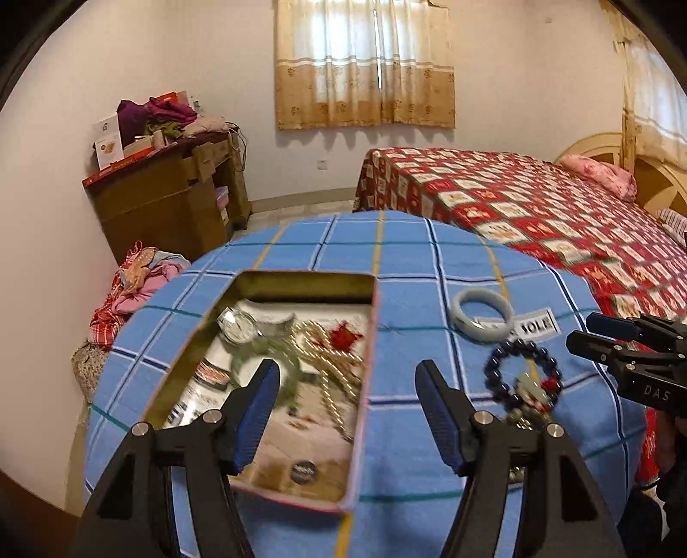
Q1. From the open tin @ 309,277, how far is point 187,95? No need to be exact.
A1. roughly 2004 millimetres

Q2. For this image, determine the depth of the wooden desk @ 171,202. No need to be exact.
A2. It's roughly 918 millimetres from the lens.

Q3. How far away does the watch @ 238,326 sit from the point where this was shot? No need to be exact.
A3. The watch @ 238,326 sits about 236 millimetres away.

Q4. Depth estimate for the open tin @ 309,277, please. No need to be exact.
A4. That's 260 millimetres.

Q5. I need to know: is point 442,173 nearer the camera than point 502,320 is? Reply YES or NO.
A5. NO

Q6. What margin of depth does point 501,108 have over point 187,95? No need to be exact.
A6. About 511 millimetres further away.

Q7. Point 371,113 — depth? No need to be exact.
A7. Close to 1733 millimetres.

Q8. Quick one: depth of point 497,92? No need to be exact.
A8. Looks like 1609 millimetres.

